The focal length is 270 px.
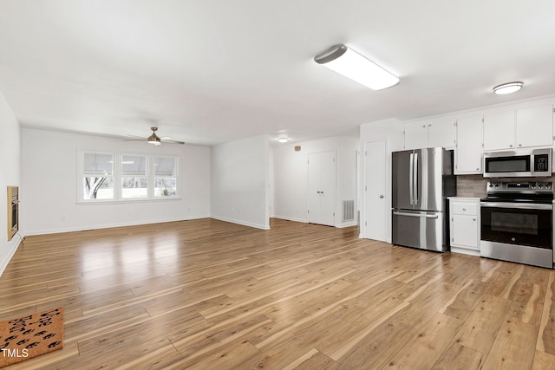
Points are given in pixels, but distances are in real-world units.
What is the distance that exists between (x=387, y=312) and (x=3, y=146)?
5.45 m

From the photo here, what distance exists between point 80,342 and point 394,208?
4998mm

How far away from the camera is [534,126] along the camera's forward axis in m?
3.99

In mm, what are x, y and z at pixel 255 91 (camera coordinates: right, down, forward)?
(-305, -1293, 3684)

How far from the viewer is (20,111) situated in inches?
185

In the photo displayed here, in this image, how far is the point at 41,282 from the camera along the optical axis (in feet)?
10.8

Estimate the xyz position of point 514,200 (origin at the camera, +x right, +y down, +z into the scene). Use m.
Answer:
(3.55, 0.23, 3.99)

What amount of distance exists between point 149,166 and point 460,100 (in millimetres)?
7874

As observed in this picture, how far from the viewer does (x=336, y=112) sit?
15.7 feet

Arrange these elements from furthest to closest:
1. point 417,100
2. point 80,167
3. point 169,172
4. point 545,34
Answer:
point 169,172, point 80,167, point 417,100, point 545,34

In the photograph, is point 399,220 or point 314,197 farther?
point 314,197

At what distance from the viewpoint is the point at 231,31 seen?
2238mm

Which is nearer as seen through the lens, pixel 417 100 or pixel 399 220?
pixel 417 100

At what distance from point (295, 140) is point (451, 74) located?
5206 mm

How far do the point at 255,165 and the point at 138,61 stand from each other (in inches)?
185

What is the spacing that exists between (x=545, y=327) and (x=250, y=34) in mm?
3512

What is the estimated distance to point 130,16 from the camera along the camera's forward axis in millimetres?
2004

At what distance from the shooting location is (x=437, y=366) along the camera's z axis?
1774 millimetres

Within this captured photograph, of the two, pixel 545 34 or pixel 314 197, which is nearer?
pixel 545 34

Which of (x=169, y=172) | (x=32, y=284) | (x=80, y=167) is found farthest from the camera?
(x=169, y=172)

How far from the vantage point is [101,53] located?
2574 millimetres

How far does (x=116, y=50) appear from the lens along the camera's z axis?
2.53 m

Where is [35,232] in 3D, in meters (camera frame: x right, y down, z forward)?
(-5.75, 1.14, 6.36)
